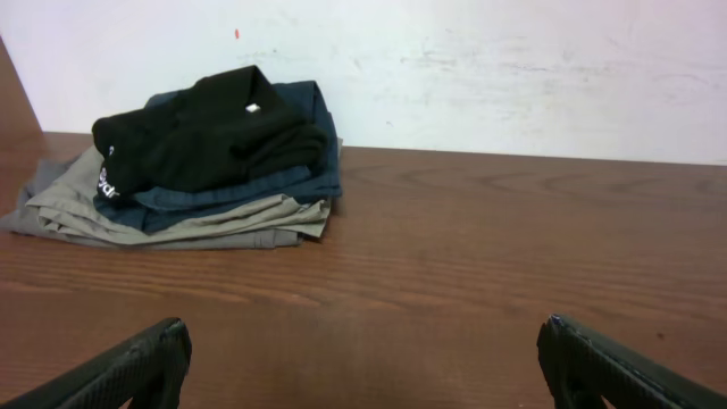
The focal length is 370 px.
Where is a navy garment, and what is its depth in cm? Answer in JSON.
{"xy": [165, 206], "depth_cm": 35.1}
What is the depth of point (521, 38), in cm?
52.3
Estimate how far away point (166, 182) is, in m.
0.35
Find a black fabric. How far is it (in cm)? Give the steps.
Pixel: (187, 145)
Edges: (100, 152), (299, 114)
Apparent span = sqrt((299 - 100)^2 + (152 - 114)^2) = 203 px
Physical span: about 20.1 cm
Depth = focal length * physical span / apparent span = 370 * 20.1 / 203 = 36.6 cm
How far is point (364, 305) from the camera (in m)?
0.32
